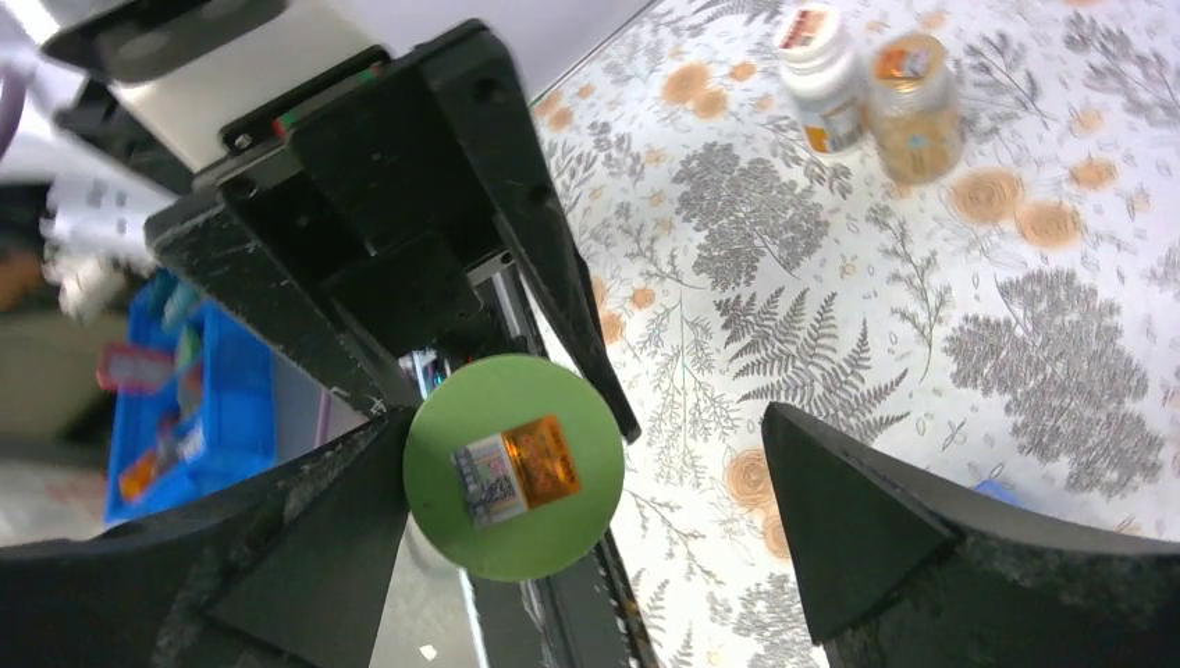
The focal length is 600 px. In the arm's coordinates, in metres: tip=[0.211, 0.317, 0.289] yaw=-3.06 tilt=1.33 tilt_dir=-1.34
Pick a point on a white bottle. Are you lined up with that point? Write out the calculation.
White bottle: at (821, 70)
Where the gripper would land, going straight down: (839, 527)
Gap right in the picture: about 0.051 m, after correcting for the viewing angle (in raw pixels, the point is left of the landing spot)
Gap up in the picture: about 0.266 m
Picture right, in the arm's axes = (cos(yaw), sin(yaw)) = (cos(-3.06), sin(-3.06)) = (-0.997, -0.082)
Picture up, in the arm's axes = (-sin(yaw), cos(yaw)) = (0.082, -0.997)
Move = gap right * picture right + gap up * picture up = 0.051 * (-0.997, -0.082) + 0.266 * (0.082, -0.997) = (-0.029, -0.269) m
Goal = tip + move = (0.211, 0.317) + (-0.029, -0.269) = (0.182, 0.048) m
Distance to move = sqrt((-0.029)^2 + (-0.269)^2) = 0.271 m
Lined up (within 0.02 m)? 0.271 >= 0.02, so no
